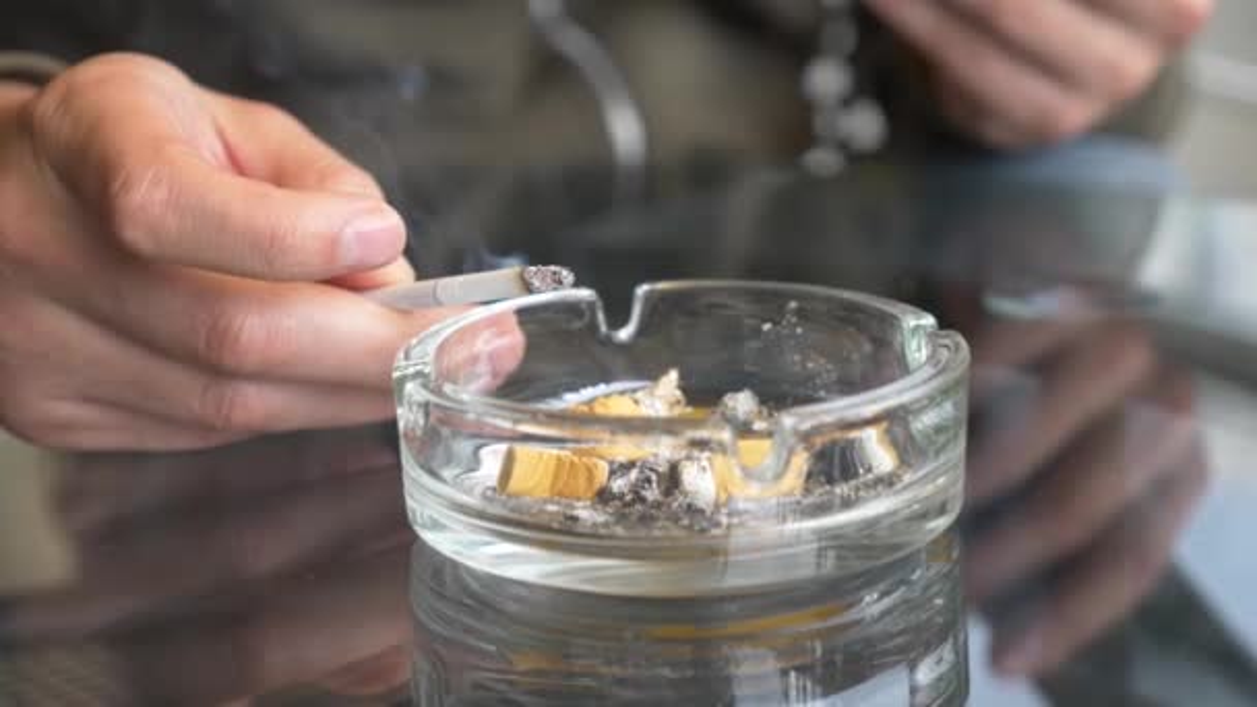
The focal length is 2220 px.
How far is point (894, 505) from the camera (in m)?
0.42
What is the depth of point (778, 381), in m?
0.48
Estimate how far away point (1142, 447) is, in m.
0.52
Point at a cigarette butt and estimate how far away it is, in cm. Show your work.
Location: (550, 474)
Edge pixels: (501, 472), (606, 476)
Size in the image = √((606 - 501)² + (476 - 472)²) = 105 px
Real size ≈ 2.0 cm
Depth = focal length · real size / size in the image = 2220 · 2.0 / 105 = 42.3 cm
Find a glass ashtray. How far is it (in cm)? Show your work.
Location: (695, 464)
Edge pixels: (402, 447), (964, 426)
Size in the image = √((964 - 402)² + (447 - 426)²) = 562 px
Real size ≈ 10.6 cm
Depth = focal length · real size / size in the image = 2220 · 10.6 / 562 = 41.9 cm
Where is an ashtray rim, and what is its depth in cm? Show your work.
Location: (588, 424)
Edge pixels: (393, 375), (968, 358)
Size in the image = √((968 - 393)² + (375 - 358)²) = 575 px
Real size ≈ 10.9 cm
Depth = focal length · real size / size in the image = 2220 · 10.9 / 575 = 42.1 cm
